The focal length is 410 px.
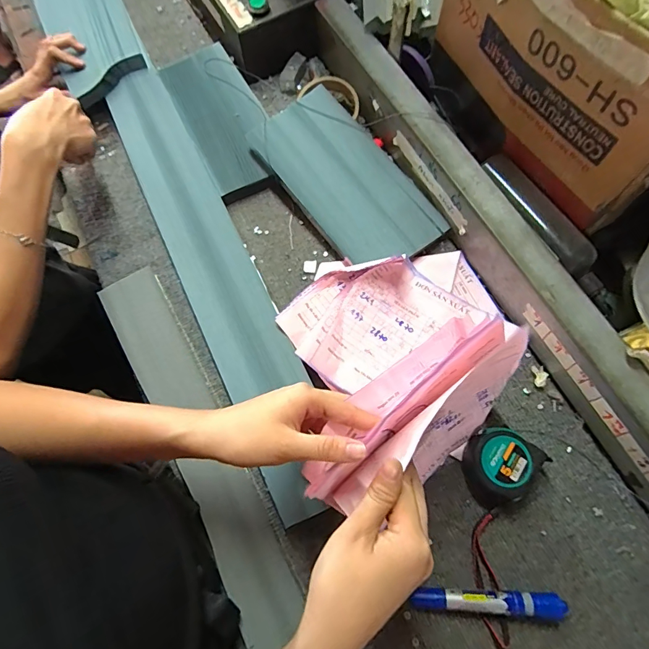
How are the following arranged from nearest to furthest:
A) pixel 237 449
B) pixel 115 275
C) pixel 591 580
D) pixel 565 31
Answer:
pixel 237 449, pixel 565 31, pixel 591 580, pixel 115 275

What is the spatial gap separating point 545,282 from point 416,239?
15.5 centimetres

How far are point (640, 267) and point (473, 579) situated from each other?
1.146ft

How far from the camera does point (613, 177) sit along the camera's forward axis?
15.40 inches

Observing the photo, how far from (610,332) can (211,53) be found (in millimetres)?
664

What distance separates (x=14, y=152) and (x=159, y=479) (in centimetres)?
35.1

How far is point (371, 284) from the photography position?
1.495ft

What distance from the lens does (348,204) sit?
505mm

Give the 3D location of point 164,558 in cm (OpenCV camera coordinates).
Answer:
(-12.6, 18.4, 31.9)

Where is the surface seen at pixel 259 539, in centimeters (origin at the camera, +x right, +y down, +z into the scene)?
(-6.5, 21.4, 40.3)

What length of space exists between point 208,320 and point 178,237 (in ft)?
0.43

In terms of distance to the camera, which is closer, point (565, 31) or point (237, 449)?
point (237, 449)

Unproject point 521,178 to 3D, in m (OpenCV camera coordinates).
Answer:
(0.233, -0.173, 0.479)

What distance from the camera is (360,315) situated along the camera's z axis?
45.1 cm

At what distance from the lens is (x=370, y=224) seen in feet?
1.64

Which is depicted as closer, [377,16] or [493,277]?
[493,277]

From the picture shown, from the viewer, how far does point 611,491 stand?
1.361 feet

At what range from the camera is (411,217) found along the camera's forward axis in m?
0.50

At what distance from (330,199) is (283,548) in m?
0.40

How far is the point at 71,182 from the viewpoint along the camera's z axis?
23.13 inches

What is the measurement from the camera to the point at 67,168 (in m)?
0.59

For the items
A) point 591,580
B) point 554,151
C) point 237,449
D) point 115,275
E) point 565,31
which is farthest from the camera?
point 115,275
